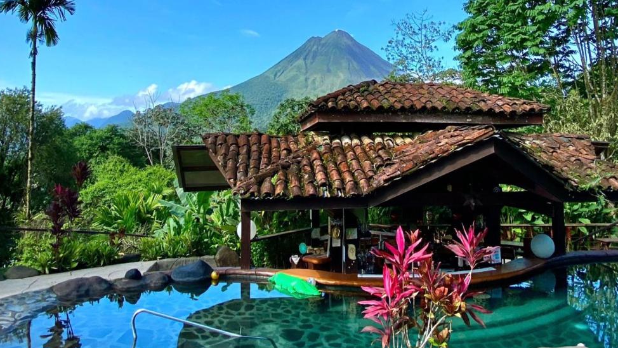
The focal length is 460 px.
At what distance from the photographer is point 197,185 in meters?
11.3

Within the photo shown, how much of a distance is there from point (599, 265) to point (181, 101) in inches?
1611

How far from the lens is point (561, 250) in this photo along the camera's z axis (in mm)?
9701

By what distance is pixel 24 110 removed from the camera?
26.5 m

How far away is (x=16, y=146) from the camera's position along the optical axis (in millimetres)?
26496

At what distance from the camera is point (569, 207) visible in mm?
13934

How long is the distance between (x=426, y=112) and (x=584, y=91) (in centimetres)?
1533

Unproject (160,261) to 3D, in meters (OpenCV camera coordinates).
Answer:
(-3.07, 1.82, 9.61)

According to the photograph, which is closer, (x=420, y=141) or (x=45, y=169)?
(x=420, y=141)

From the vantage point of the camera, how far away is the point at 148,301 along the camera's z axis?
774 cm

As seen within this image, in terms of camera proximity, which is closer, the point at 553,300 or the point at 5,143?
the point at 553,300

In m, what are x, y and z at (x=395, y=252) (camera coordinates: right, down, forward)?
(0.62, 0.56, 3.31)

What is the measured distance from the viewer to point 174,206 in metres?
13.5

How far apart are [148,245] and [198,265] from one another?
2676 millimetres

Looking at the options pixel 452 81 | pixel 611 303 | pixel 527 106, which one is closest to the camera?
pixel 611 303

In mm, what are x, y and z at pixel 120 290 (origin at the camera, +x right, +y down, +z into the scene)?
(-3299, 2042, 8124)

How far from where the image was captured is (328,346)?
5.81m

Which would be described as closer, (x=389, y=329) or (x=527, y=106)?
(x=389, y=329)

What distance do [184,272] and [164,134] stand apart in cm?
3126

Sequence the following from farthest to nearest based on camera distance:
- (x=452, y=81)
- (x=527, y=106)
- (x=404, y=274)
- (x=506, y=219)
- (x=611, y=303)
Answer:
(x=452, y=81)
(x=506, y=219)
(x=527, y=106)
(x=611, y=303)
(x=404, y=274)

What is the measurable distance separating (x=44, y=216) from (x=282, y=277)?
10257mm

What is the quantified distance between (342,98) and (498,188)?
3674 millimetres

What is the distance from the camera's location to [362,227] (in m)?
9.55
